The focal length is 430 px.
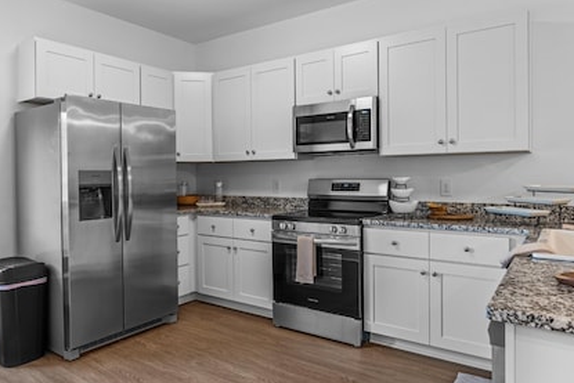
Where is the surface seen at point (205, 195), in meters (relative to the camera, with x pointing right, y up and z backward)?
(-0.95, -0.04, -4.99)

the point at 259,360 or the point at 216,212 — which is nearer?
the point at 259,360

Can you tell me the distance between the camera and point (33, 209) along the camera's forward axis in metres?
3.18

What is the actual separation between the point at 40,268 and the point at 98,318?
537 millimetres

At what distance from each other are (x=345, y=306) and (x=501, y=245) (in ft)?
3.76

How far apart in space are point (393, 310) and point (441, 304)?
0.34m

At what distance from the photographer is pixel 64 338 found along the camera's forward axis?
9.62 ft

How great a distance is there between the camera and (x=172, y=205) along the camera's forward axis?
3655 millimetres

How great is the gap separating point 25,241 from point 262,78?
2432 millimetres

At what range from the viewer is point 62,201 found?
9.58ft

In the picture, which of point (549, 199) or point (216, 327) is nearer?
point (549, 199)

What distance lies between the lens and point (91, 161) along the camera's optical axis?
3.04 meters

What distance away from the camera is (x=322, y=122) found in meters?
3.63

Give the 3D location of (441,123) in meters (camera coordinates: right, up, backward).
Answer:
(1.13, 0.50, -3.17)

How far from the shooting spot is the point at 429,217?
324 centimetres

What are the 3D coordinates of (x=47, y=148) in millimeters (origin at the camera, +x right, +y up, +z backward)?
(-1714, 309, -3024)

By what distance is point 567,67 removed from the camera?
9.69 ft

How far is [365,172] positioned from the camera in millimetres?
3839

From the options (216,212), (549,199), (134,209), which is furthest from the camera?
(216,212)

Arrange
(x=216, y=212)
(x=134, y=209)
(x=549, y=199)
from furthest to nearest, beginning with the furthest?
1. (x=216, y=212)
2. (x=134, y=209)
3. (x=549, y=199)

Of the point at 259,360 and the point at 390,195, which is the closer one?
the point at 259,360

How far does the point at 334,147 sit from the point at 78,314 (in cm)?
229

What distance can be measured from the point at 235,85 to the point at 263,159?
0.82m
